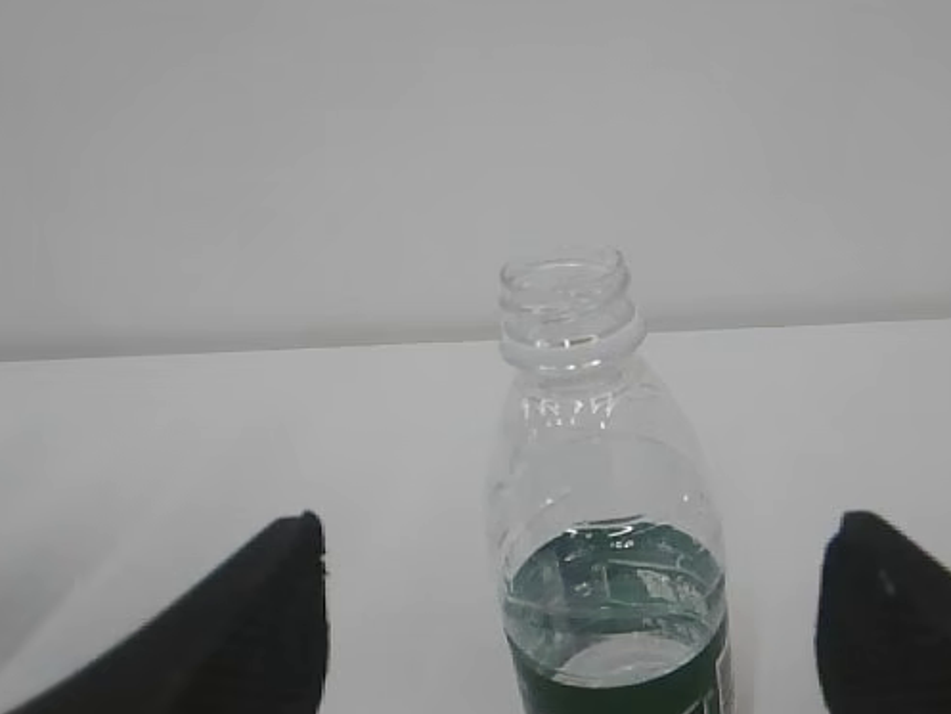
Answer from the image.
The in-plane displacement between the gripper axis and the bottle located at column 609, row 594 amounts to 0 in to the right and 3 in down.
Along the gripper's pointing direction, the bottle located at column 609, row 594 lies ahead of the fingertips by 3 in.
